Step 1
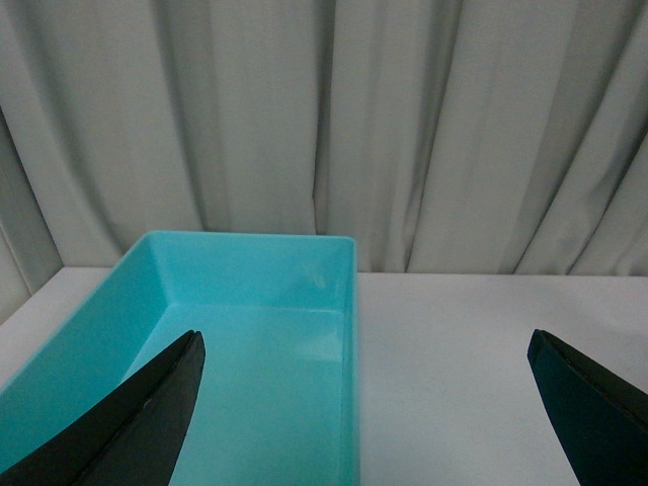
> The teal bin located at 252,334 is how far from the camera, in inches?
18.2 inches.
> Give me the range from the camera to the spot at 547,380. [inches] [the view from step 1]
3.7 inches.
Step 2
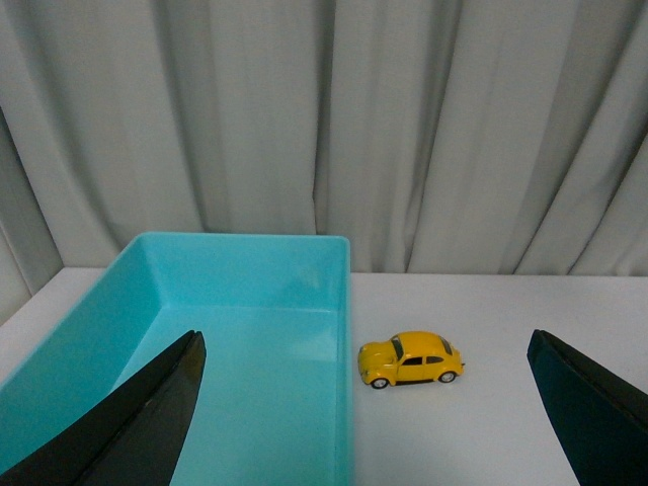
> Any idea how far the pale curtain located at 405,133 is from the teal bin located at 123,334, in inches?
14.5 inches.
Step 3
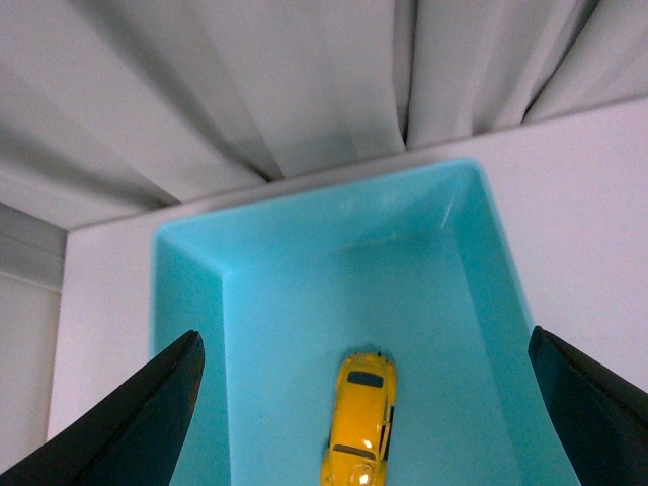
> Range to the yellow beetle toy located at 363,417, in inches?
11.3 inches.
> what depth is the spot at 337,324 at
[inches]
14.1 inches.
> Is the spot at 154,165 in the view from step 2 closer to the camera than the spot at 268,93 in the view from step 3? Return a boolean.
False
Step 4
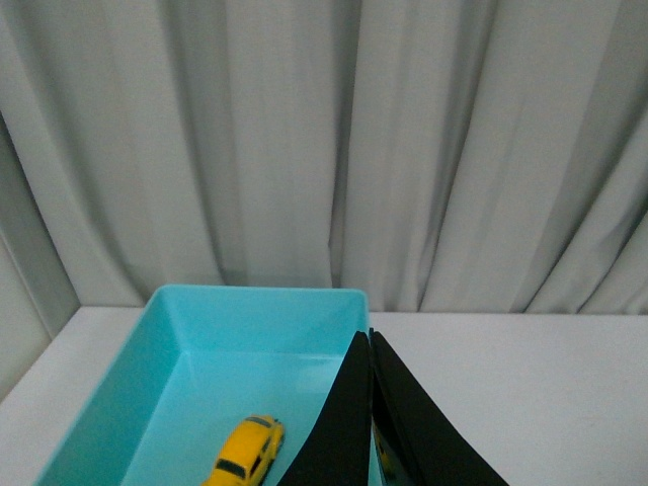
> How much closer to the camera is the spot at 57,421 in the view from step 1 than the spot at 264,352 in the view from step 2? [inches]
4.8 inches.
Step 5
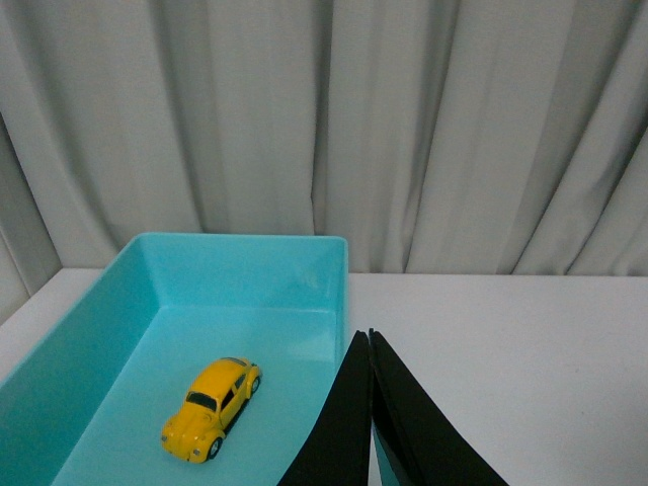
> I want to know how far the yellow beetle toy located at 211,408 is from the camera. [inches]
13.1 inches.
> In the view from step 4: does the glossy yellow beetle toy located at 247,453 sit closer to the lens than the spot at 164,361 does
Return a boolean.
True
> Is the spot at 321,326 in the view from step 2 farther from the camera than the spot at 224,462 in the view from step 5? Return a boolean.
True
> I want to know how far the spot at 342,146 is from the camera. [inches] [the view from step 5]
17.9 inches.
